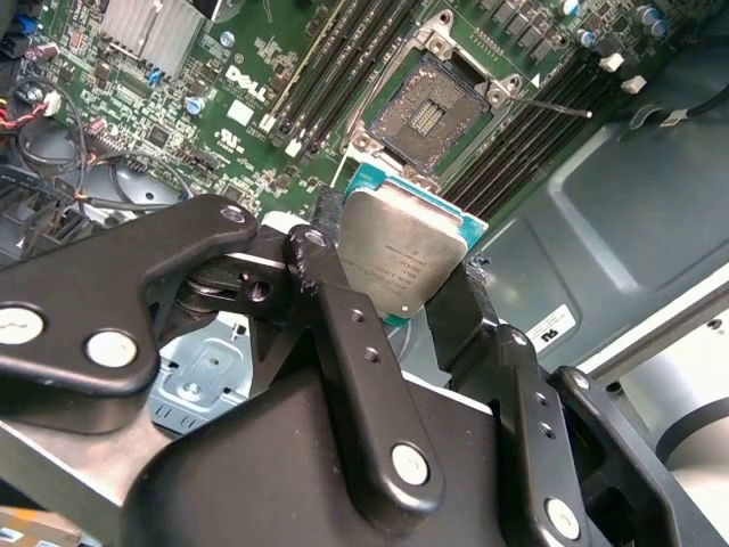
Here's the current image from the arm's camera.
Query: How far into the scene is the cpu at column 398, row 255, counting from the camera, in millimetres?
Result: ~144 mm.
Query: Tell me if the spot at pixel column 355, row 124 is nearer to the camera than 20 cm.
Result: No.
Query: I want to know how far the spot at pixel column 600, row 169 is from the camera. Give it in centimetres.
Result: ~27.0 cm.
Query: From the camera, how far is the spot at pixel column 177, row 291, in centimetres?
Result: ~9.1 cm.
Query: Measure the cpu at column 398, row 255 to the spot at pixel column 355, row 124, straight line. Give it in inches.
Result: ~6.4 in.
